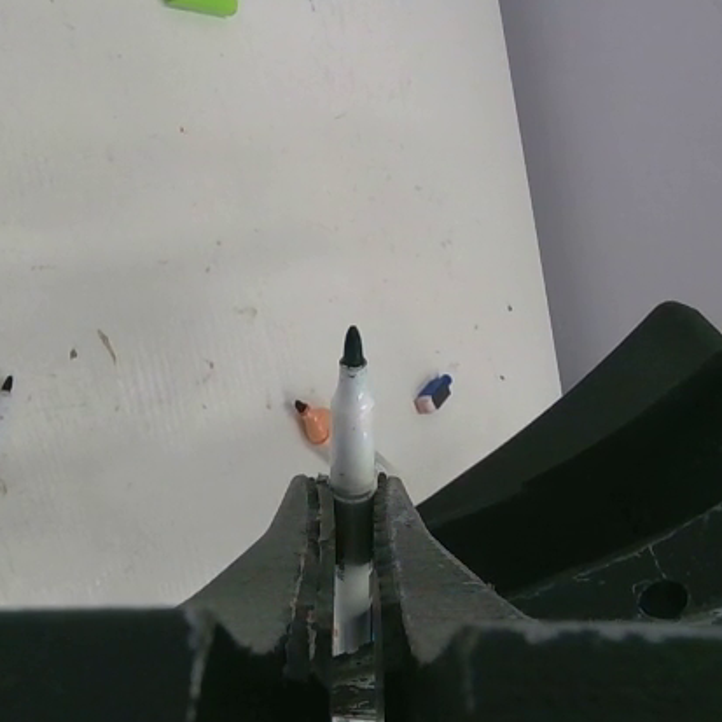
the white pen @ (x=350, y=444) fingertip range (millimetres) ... 29
